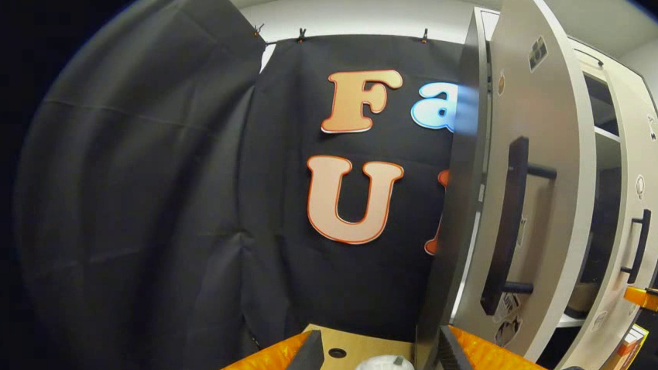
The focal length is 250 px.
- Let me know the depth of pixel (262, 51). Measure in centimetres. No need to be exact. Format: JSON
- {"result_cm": 108}
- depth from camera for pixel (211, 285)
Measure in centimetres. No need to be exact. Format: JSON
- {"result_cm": 70}
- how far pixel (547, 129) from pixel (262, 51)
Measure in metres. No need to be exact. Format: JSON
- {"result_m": 1.31}
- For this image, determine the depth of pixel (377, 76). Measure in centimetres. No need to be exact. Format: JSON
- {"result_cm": 92}
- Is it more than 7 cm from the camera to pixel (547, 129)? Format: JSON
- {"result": true}
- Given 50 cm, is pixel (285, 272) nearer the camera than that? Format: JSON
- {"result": false}
